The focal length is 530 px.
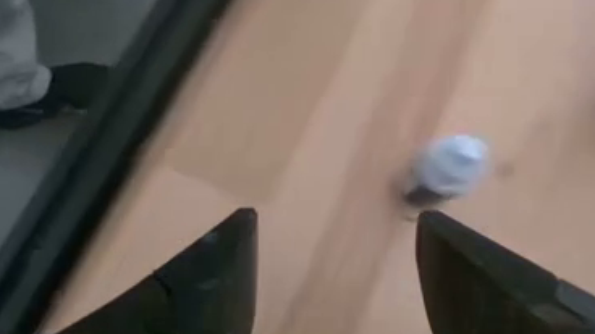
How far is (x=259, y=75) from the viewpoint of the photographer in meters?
0.203

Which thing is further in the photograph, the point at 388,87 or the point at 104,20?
the point at 104,20

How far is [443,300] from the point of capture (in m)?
0.097

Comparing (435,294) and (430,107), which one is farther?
(430,107)

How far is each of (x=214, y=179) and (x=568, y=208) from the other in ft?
0.432

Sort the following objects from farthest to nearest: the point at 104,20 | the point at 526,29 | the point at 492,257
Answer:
the point at 104,20, the point at 526,29, the point at 492,257

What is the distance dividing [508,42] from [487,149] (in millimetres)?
47

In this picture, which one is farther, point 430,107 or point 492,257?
point 430,107

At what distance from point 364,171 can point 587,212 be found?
0.085 meters

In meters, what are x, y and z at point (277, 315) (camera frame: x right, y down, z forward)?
(-0.007, 0.051, 0.180)

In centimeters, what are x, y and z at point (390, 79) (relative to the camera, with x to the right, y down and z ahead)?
(3.6, -3.4, 20.5)

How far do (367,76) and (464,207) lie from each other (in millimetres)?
62

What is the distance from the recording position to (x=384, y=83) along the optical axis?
20.4cm

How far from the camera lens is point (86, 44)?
997 mm

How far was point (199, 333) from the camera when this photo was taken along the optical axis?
64mm

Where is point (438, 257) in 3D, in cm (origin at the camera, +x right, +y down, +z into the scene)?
(2.6, 1.7, 9.8)

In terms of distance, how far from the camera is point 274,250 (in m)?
0.186

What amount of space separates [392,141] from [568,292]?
132mm

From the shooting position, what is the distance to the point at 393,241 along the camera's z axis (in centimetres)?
18.9

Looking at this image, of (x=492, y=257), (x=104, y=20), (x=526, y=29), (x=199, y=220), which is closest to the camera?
(x=492, y=257)

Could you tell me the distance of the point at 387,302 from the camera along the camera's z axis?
7.22 inches

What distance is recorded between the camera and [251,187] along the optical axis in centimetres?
19.1

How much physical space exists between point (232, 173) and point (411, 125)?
0.070 meters
